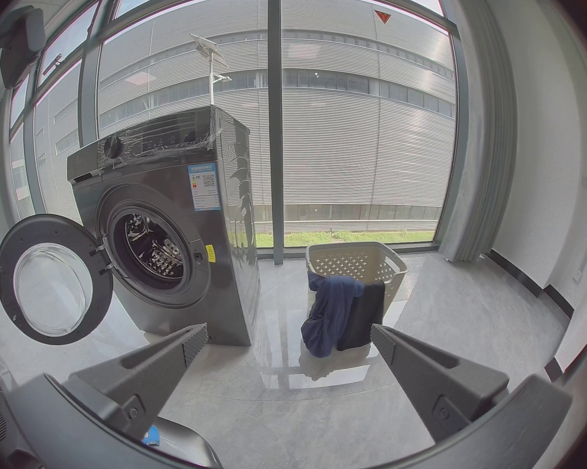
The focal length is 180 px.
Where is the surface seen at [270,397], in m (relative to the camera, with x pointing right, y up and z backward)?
(-0.072, -0.568, -0.478)

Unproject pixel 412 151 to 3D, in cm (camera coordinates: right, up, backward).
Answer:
(87.8, 61.3, -110.2)

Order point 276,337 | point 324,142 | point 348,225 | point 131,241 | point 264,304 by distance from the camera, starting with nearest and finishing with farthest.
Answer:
point 131,241 < point 276,337 < point 264,304 < point 324,142 < point 348,225

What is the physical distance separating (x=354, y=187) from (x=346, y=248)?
23.45 inches

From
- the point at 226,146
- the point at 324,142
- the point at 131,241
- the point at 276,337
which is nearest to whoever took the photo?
the point at 226,146

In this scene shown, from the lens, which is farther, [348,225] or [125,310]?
[348,225]

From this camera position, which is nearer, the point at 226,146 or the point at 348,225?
the point at 226,146

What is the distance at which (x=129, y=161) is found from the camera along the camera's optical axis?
0.315 meters

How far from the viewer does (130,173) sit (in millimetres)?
333

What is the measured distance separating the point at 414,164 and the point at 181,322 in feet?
5.598

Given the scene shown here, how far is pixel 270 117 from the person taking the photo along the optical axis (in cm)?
85.4

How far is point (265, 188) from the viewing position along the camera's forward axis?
3.648ft

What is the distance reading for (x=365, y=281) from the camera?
2.834 feet

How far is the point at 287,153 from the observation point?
106.9 cm

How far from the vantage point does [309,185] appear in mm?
1172

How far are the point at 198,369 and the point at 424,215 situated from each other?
6.075 feet

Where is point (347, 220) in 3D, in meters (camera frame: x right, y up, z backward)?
(0.405, 0.103, -1.308)

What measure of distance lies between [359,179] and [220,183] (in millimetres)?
1051

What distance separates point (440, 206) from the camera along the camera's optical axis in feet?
4.313

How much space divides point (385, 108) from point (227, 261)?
51.93 inches

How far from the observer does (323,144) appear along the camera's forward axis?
105.7 centimetres

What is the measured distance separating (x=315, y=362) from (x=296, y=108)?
132.1 cm

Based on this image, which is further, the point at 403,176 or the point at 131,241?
the point at 403,176
